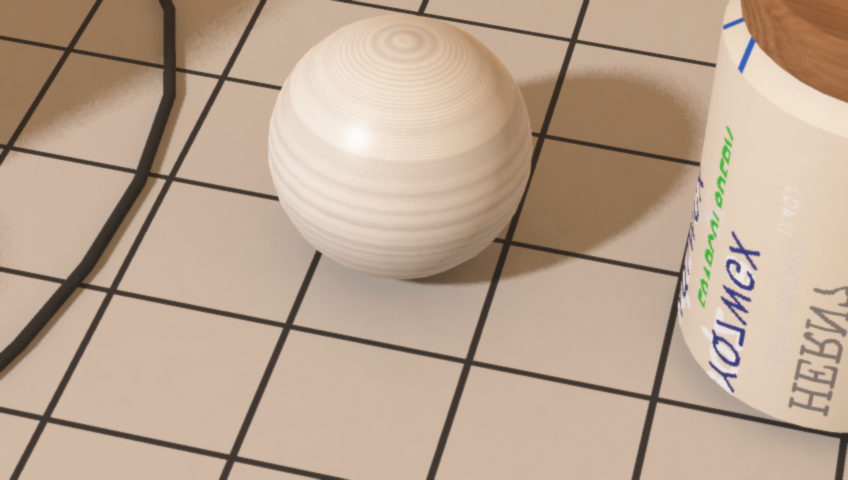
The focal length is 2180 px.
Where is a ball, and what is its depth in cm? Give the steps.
Position in the image: (400, 146)
Opposite edges: (400, 15), (400, 278)
Apparent size = 278 - 15 = 263 px
True size ≈ 6.5 cm
Depth = focal length * true size / apparent size = 2180 * 6.5 / 263 = 53.9 cm
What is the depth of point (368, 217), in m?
0.52
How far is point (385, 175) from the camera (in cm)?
51.8
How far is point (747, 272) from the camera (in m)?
0.50
